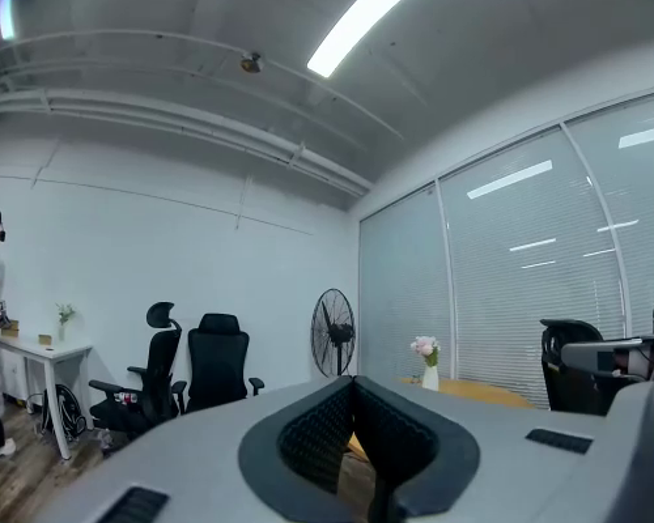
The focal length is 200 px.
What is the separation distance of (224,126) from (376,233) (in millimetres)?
1921

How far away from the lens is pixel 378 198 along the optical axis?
2304 mm

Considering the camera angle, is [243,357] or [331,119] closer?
[243,357]

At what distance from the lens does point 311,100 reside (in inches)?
83.11

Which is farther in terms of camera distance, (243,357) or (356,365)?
(356,365)

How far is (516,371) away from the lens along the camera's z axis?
77.2cm

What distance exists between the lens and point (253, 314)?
1917 mm

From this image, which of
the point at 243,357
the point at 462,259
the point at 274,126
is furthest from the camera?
the point at 274,126

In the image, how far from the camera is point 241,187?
2190 mm

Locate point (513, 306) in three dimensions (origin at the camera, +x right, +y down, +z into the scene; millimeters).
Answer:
(1166, 270, 899)

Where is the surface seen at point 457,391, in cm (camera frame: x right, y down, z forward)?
(74.1, 76.3, 85.5)

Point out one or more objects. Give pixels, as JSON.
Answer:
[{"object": "white desk", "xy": [41, 352]}]

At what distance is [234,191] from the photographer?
7.023 ft

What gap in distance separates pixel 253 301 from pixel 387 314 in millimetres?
1358

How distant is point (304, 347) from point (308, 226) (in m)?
1.434

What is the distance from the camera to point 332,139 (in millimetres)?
2667

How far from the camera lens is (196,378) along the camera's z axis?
54.49 inches

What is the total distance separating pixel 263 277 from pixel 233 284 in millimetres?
311
